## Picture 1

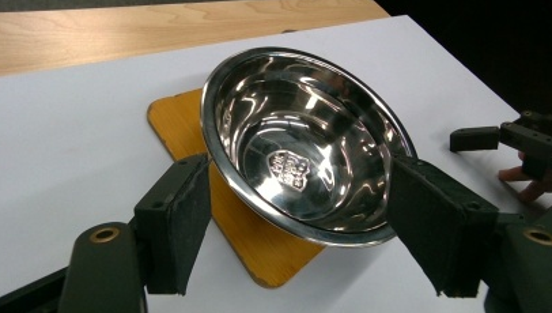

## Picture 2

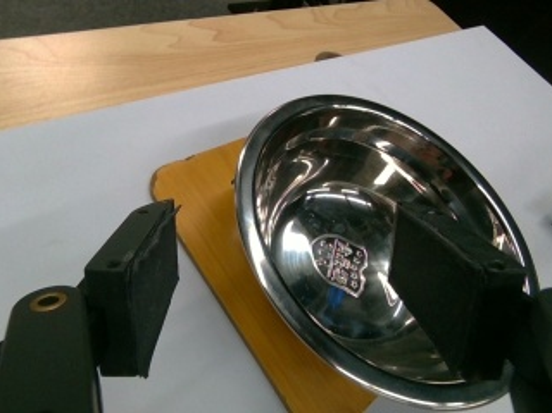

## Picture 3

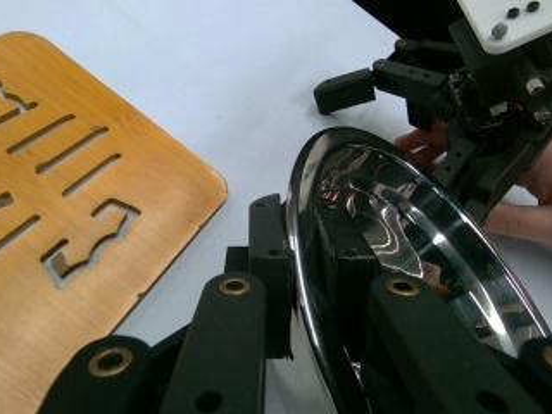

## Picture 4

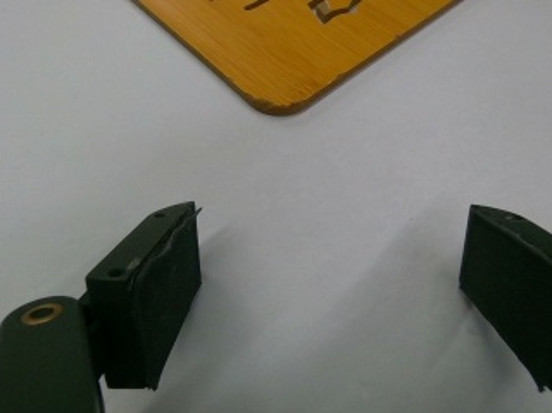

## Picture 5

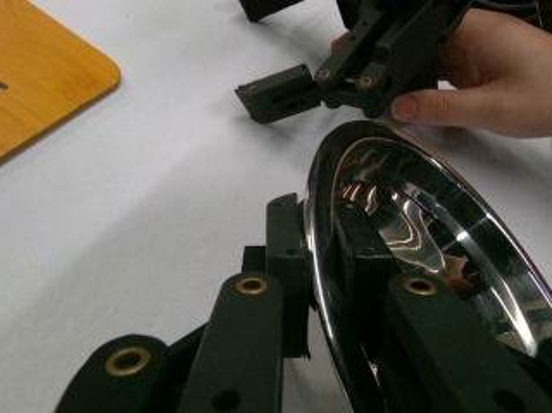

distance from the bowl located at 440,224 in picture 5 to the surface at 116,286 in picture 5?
about 0.142 metres
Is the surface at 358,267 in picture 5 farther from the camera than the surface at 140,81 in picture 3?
no
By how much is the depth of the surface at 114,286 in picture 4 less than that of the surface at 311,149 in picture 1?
0.158 metres
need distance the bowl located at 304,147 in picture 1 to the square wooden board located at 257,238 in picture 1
about 0.080 metres
